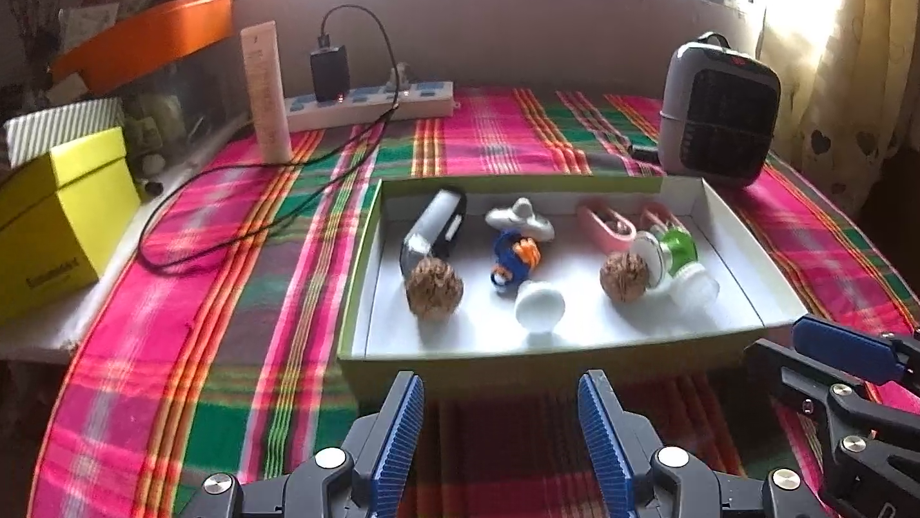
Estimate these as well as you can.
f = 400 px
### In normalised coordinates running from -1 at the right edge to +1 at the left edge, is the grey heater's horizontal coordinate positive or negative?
negative

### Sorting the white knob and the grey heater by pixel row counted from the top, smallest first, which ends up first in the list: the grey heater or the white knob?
the grey heater

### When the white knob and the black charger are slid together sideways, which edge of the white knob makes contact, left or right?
left

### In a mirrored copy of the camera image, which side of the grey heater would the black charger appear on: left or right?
right

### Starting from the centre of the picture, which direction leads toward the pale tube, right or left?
left

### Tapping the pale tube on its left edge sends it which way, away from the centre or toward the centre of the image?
toward the centre

